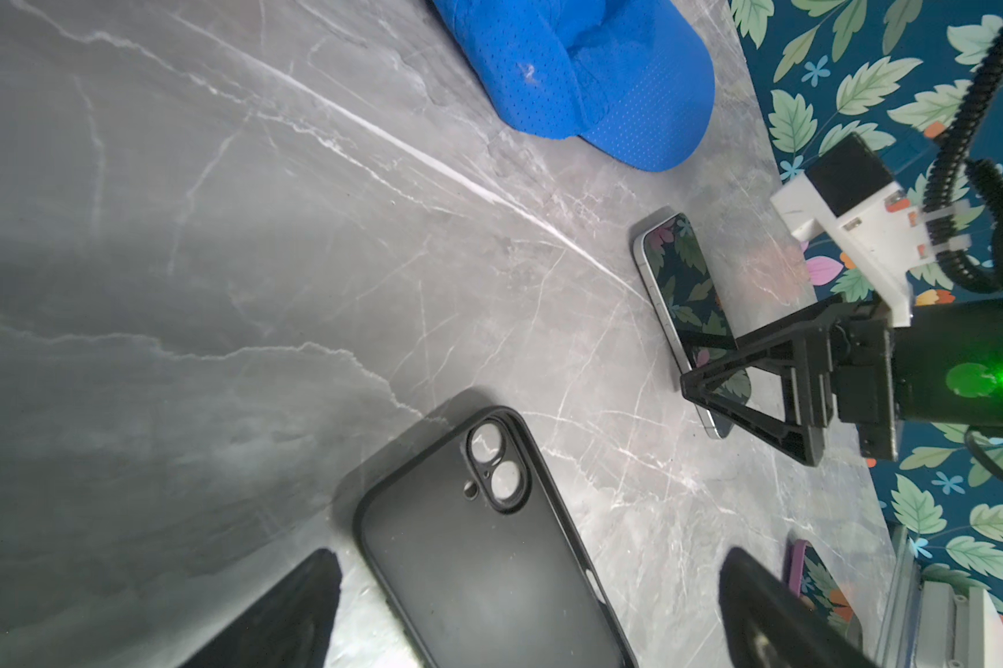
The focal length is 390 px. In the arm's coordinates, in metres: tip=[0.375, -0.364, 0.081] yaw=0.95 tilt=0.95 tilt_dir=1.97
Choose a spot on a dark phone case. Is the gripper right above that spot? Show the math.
Dark phone case: at (510, 623)
Spot straight below the gripper: (423, 542)
Offset right in the picture ≈ 0.041 m
Offset up in the picture ≈ -0.033 m
Picture right, in the arm's axes = (cos(yaw), sin(yaw)) = (cos(0.95), sin(0.95)) = (0.582, 0.813)
Picture up, in the arm's axes = (-sin(yaw), cos(yaw)) = (-0.813, 0.582)
Move = offset right × picture right + offset up × picture up = 0.041 × (0.582, 0.813) + (-0.033) × (-0.813, 0.582) = (0.051, 0.014) m
New position = tip + move = (0.375, -0.364) + (0.051, 0.014) = (0.426, -0.350) m
Length of the move = √(0.051² + 0.014²) = 0.053 m
Lined up (within 0.02 m)? 0.053 ≥ 0.02, so no
